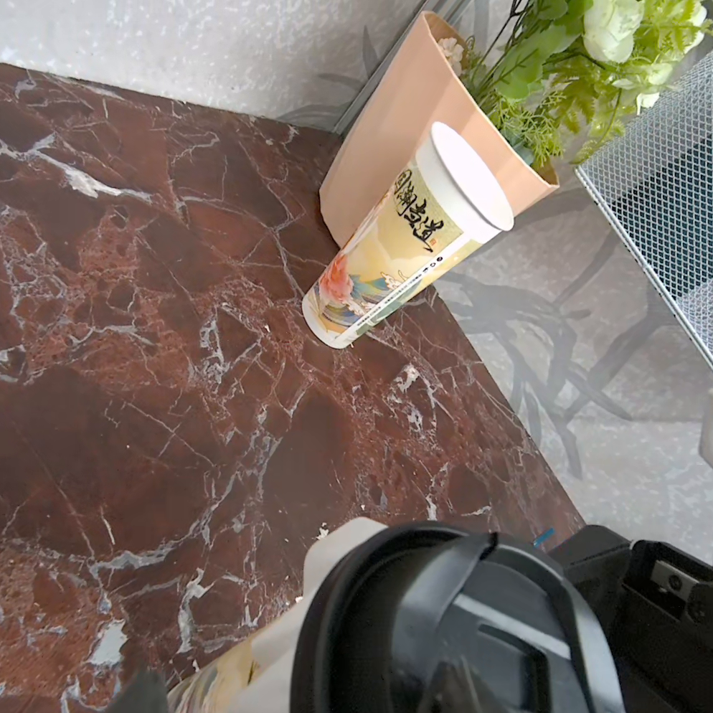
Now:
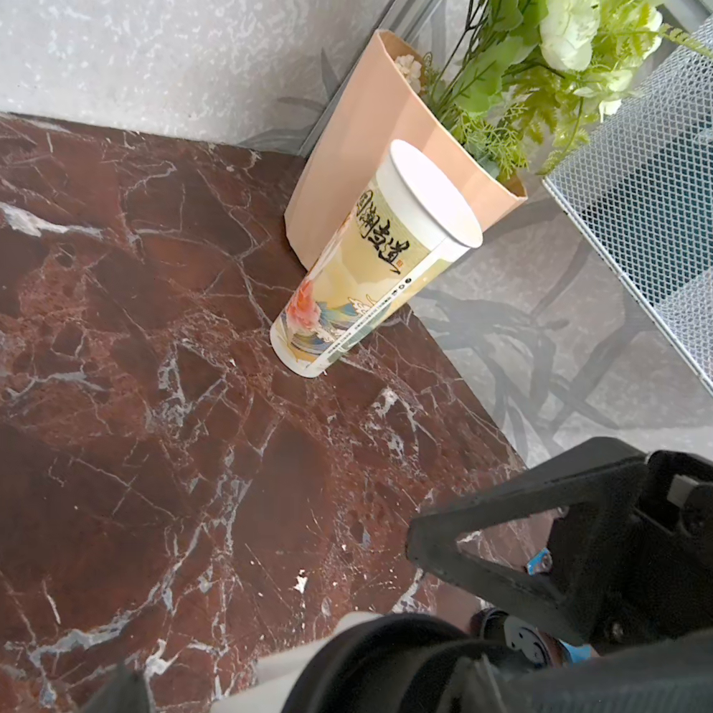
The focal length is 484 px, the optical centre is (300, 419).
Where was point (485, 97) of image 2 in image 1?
[524, 84]
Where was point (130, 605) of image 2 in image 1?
[174, 535]
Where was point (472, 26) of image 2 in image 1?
[517, 13]
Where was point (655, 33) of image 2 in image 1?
[697, 28]
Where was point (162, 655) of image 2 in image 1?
[200, 581]
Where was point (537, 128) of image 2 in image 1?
[574, 117]
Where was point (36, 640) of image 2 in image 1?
[94, 556]
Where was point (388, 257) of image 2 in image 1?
[422, 235]
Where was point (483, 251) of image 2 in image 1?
[511, 237]
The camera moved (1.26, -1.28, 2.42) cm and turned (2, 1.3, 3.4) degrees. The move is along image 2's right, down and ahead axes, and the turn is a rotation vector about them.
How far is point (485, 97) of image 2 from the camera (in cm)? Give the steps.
Same point in image 1: (524, 84)
Lens distortion: small, but non-square pixels can throw off triangulation
Depth ≈ 40.5 cm
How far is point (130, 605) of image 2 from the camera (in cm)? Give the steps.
Same point in image 1: (174, 535)
Lens distortion: small, but non-square pixels can throw off triangulation
Depth ≈ 24.9 cm
